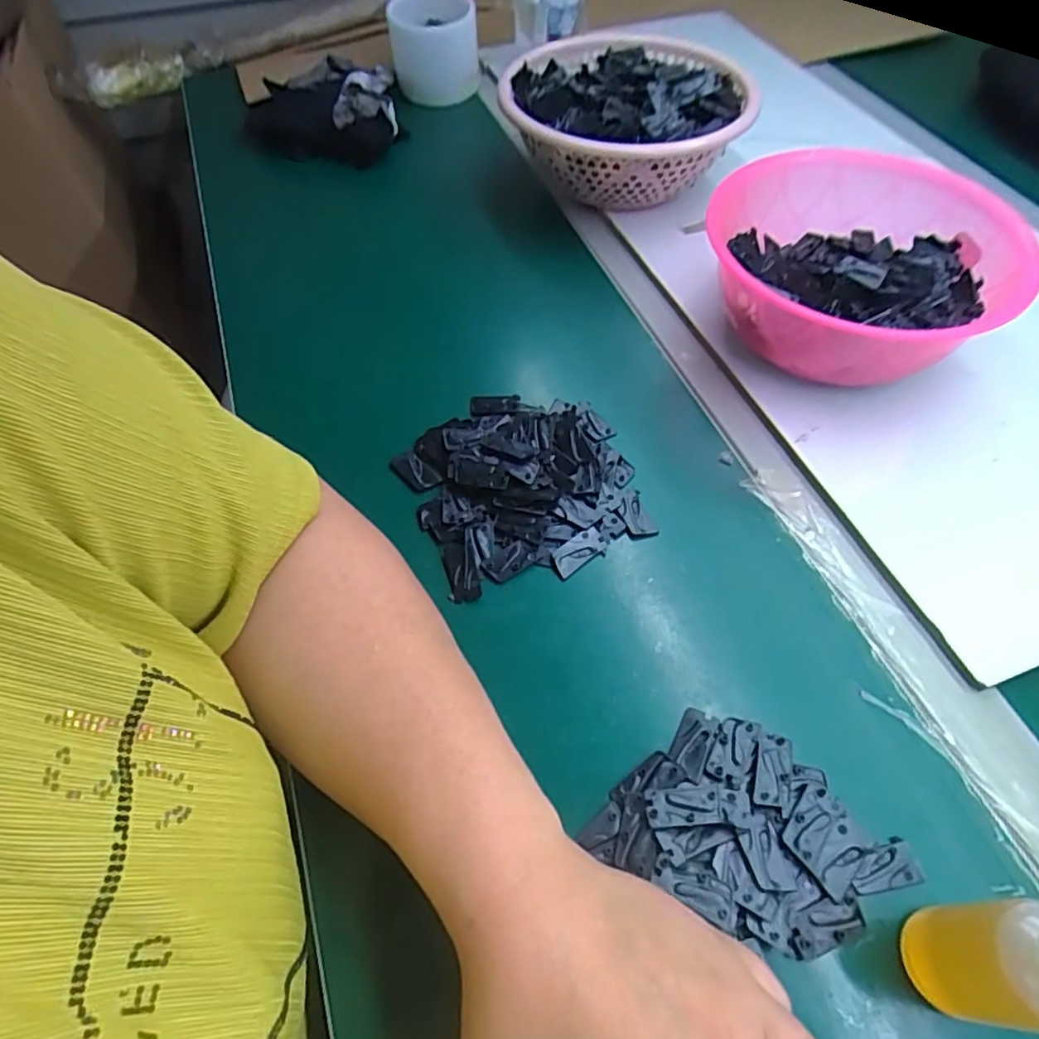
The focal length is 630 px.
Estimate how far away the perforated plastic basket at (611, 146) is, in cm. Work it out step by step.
Endpoints: (499, 108), (759, 108)
Real span ~ 22.5 cm
Span in pixels = 759 - 499 = 260 px
Distance from the camera = focal length * real span / span in pixels = 630 * 22.5 / 260 = 54.5 cm
